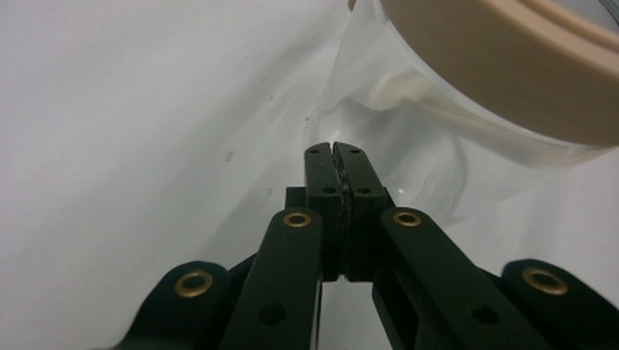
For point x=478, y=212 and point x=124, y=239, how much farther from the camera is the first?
3.2 centimetres, approximately.
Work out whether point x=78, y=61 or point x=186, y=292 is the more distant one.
Point x=78, y=61 is farther.
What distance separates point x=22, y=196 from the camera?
I'd say 10.9 centimetres.
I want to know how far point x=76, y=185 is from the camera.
11.4 centimetres, roughly.
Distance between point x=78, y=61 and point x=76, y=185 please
Estimated: 5.9 centimetres.
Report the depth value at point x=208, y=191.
Roughly 12.3 centimetres from the viewpoint.
